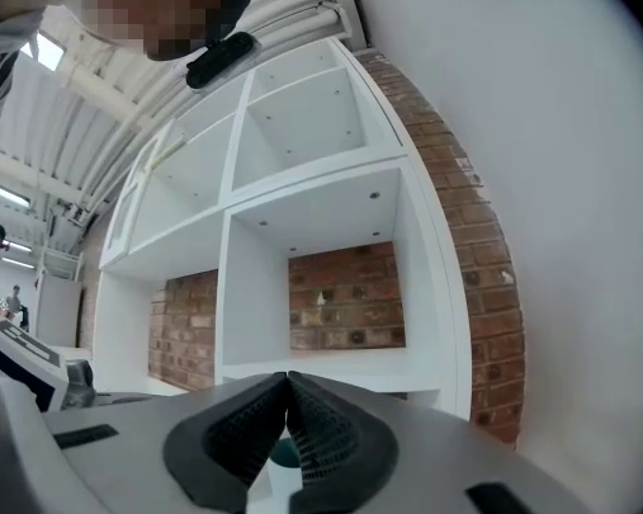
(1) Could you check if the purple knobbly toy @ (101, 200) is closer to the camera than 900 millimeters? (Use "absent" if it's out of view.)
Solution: absent
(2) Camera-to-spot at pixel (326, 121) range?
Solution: 496 millimeters.
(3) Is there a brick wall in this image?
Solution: Yes.
